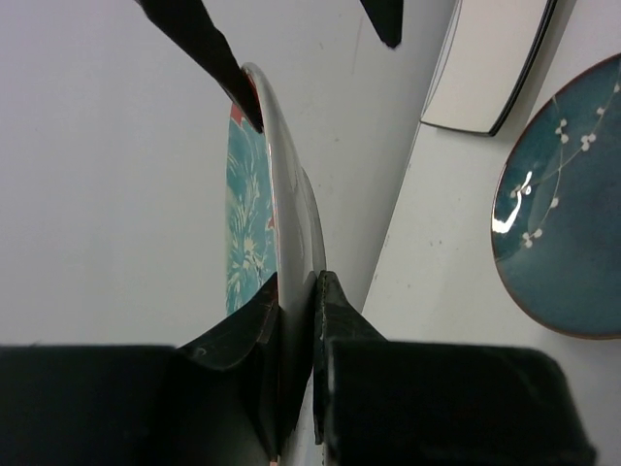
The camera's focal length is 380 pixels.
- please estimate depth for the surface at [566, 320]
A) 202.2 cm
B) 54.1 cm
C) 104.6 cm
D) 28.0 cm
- D)
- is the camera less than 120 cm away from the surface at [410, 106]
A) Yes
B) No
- A)
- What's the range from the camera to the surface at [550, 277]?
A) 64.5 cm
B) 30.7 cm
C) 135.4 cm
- B)
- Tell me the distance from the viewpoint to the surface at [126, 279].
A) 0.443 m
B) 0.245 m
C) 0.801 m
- C)
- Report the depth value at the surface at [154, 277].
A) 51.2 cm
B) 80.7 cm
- B)
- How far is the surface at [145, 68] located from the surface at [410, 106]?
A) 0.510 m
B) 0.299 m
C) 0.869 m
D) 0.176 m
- A)
